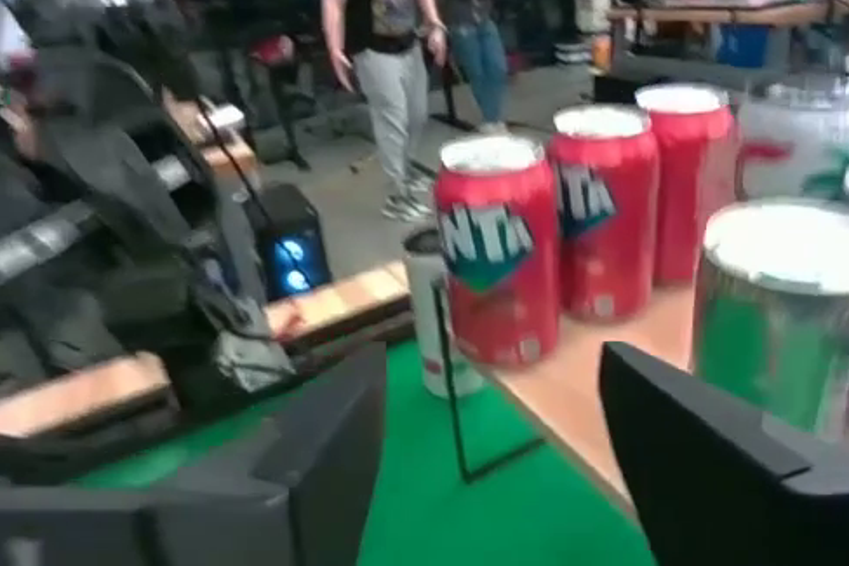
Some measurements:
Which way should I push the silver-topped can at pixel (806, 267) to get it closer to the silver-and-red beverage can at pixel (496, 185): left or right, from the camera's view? left
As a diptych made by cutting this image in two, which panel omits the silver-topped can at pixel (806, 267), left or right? left
